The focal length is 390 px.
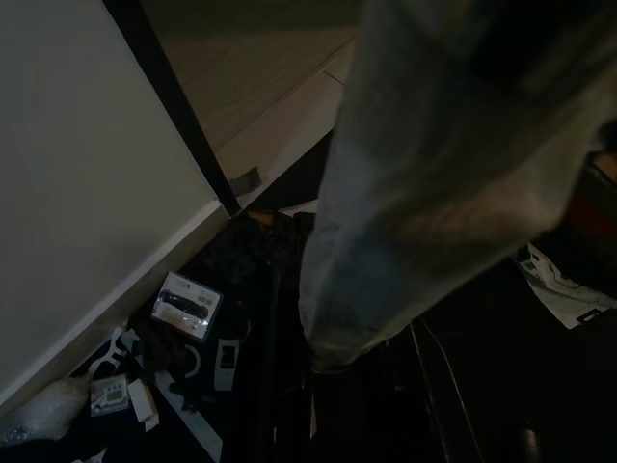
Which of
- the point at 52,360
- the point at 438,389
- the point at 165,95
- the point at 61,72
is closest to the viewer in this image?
the point at 438,389

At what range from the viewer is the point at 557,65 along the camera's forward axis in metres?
0.10

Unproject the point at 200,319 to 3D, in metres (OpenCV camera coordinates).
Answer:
(-0.213, 0.165, 0.725)

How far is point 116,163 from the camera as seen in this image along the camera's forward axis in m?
0.55

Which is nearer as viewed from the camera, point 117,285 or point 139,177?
point 139,177

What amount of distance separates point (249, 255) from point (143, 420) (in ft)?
1.11

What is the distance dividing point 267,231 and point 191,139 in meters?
0.20

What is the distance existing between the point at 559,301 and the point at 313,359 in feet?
2.45

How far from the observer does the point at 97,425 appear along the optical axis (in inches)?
26.38

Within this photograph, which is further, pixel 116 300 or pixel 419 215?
pixel 116 300

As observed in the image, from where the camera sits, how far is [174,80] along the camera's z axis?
0.53 meters

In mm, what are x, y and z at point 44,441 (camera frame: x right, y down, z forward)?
(-464, 361, 662)

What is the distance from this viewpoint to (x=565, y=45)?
0.10 metres

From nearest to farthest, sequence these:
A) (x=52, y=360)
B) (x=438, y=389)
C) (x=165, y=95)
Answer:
(x=438, y=389), (x=165, y=95), (x=52, y=360)

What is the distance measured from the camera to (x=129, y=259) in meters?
0.69

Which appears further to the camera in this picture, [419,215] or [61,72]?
[61,72]

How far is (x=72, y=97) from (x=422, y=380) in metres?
0.51

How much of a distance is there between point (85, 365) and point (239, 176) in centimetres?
48.7

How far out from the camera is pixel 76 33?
40.3cm

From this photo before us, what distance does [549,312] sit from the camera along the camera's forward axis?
0.69m

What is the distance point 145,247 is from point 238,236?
0.17 metres

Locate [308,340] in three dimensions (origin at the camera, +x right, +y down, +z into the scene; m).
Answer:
(-0.001, 0.021, 0.073)

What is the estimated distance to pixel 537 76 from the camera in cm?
10.4
